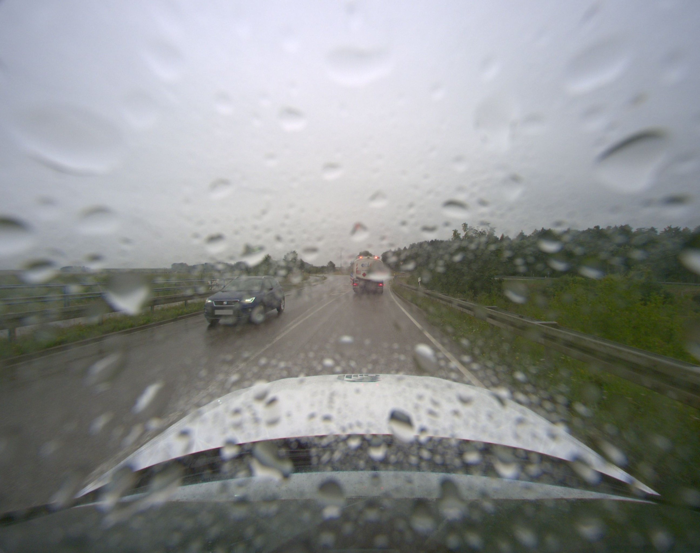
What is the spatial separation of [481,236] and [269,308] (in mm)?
14548

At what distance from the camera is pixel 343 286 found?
20663mm

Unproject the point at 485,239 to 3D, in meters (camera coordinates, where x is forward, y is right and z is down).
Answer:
(17.32, 8.66, -2.34)

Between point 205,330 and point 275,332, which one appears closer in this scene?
point 275,332

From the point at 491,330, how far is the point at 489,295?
11070mm

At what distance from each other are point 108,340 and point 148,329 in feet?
4.39

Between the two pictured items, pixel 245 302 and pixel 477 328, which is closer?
pixel 477 328

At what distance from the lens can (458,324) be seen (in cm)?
700

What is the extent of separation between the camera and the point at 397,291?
21803 mm

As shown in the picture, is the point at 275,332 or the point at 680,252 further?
the point at 680,252

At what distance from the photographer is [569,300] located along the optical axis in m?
6.89

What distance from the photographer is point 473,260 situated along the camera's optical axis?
688 inches

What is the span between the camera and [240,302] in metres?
8.60

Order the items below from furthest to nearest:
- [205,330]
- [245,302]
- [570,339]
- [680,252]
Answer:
[680,252]
[245,302]
[205,330]
[570,339]

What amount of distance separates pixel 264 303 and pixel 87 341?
4.32m

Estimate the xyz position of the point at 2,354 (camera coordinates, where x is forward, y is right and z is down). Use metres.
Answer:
(4.90, -6.58, 1.46)

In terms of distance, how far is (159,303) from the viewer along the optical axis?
9566mm

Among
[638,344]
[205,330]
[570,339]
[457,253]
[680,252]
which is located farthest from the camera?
[680,252]

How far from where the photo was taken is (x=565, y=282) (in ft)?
20.8

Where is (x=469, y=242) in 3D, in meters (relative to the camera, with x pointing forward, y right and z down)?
(17.56, 7.67, -2.17)

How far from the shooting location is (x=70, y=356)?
595 cm

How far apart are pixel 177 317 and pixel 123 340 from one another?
2.15 meters

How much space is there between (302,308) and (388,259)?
1023 centimetres
